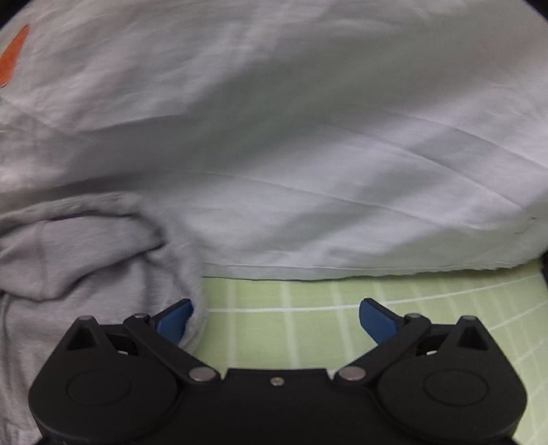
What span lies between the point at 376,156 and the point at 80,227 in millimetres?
207

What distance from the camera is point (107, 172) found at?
0.451 ft

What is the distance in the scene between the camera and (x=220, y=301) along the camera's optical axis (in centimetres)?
16.7

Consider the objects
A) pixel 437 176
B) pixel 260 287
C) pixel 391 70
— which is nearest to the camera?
pixel 391 70

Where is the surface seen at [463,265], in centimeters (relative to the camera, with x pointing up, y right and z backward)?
(-2.4, 16.4, -18.4)

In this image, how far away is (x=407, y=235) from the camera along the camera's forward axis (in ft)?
0.536

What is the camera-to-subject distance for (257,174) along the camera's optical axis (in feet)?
0.504

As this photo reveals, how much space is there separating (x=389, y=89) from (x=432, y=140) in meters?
0.045

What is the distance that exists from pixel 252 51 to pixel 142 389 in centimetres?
13.7

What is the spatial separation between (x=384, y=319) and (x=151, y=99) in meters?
0.158

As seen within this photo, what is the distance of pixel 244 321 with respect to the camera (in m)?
0.160

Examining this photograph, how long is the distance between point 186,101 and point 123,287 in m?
0.122

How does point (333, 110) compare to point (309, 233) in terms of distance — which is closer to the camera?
point (333, 110)

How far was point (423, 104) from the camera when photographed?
0.390ft

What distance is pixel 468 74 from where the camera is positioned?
98mm

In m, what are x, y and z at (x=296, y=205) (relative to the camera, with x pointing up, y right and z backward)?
(0.021, 0.011, -0.163)

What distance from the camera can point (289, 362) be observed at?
0.145m

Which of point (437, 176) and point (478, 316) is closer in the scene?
point (437, 176)

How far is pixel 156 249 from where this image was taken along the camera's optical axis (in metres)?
0.167

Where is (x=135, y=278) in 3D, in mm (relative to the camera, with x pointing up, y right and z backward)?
(-27, -98, -153)

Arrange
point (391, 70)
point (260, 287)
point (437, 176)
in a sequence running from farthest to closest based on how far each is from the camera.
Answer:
point (260, 287)
point (437, 176)
point (391, 70)

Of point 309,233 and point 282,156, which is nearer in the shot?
point 282,156

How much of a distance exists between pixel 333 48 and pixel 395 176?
0.087m
